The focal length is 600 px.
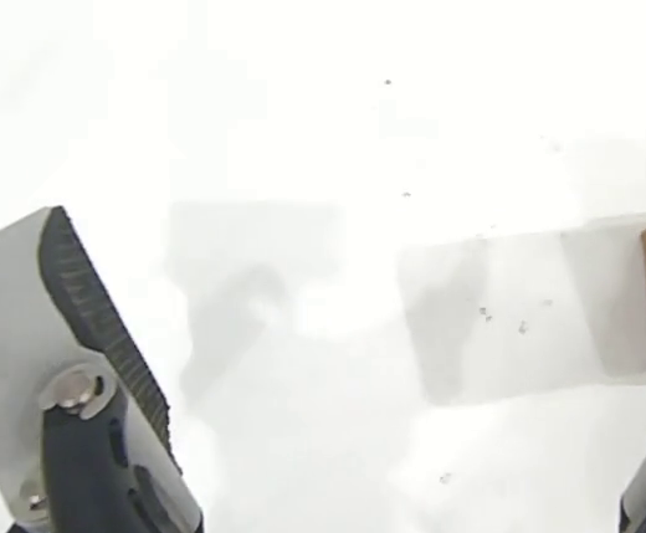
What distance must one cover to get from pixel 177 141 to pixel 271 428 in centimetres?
12.2

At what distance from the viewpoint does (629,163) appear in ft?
0.952

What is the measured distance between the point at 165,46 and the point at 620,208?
228 millimetres

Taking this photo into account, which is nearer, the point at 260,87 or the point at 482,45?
the point at 260,87

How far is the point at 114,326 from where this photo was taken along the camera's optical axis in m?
0.105

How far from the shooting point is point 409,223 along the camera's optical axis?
10.44 inches

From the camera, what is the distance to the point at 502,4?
278 mm

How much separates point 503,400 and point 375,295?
7.9cm

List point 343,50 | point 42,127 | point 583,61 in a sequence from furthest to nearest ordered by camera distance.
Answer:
point 583,61 > point 343,50 > point 42,127

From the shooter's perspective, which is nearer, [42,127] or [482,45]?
[42,127]

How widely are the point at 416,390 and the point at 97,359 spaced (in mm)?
189

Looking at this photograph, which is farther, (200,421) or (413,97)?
(413,97)

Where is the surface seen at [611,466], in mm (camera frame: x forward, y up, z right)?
(282, -100, 142)

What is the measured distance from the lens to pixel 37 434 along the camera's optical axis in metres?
0.093

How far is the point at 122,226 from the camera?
0.794ft

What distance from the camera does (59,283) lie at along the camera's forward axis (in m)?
0.102

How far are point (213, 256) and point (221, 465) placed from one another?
0.272ft

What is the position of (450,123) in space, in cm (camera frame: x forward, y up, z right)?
(27.0, 6.6, 5.9)

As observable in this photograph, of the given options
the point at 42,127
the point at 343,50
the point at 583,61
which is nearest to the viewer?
the point at 42,127

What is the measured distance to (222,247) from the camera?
0.249 metres

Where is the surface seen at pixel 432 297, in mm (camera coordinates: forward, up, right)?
(266, -14, 49)

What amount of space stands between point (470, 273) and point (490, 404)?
6.1cm

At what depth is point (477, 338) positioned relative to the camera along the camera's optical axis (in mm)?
270
